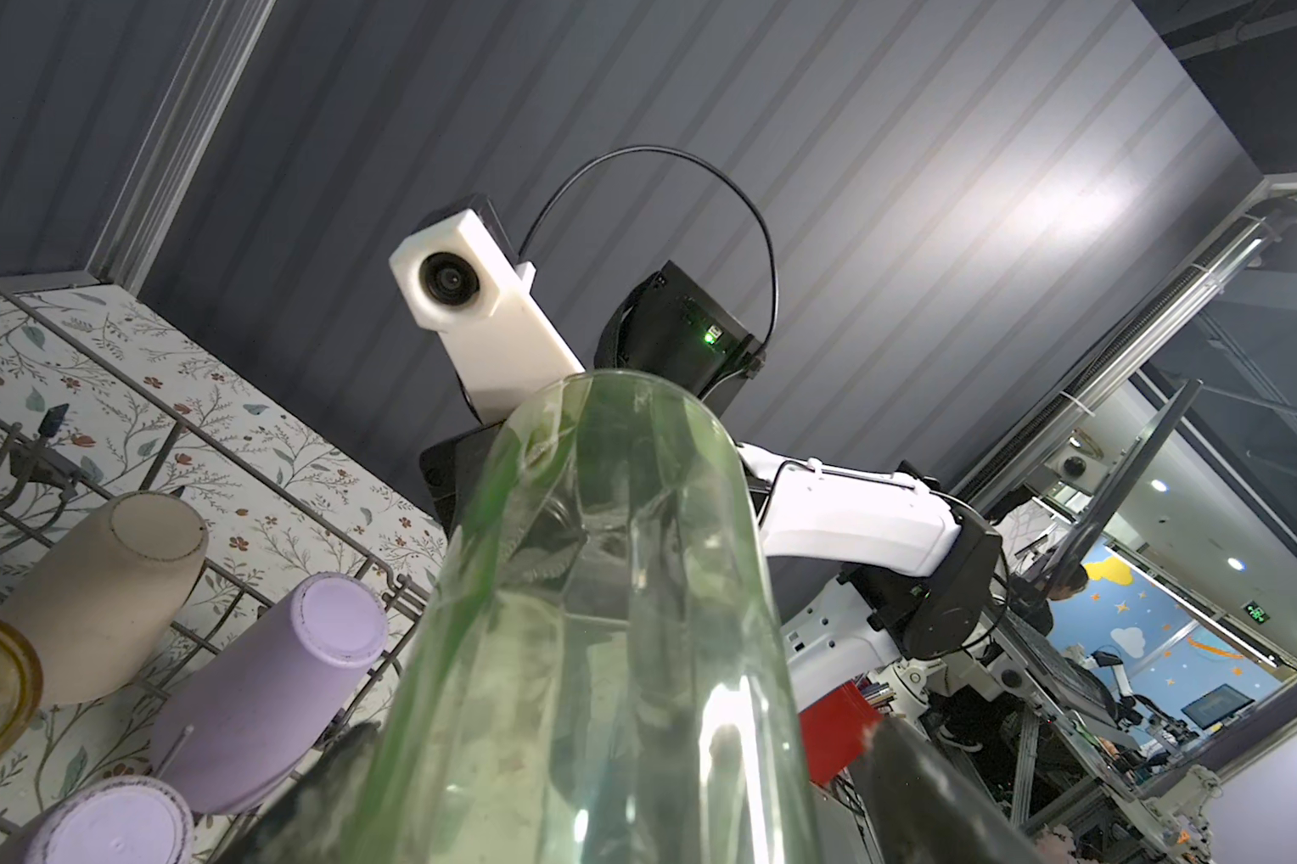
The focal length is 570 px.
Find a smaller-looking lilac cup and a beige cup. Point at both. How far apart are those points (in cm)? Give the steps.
Smaller-looking lilac cup: pixel (244, 717), depth ≈ 32.1 cm
Beige cup: pixel (96, 601), depth ≈ 30.6 cm
Difference across the image ≈ 9.6 cm
Depth difference = 32.1 - 30.6 = 1.5 cm
Total distance = sqrt(difference across the image^2 + depth difference^2) = sqrt(9.6^2 + 1.5^2) = 9.7 cm
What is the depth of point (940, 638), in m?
0.438
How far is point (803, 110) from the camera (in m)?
0.641
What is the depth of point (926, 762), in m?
0.080
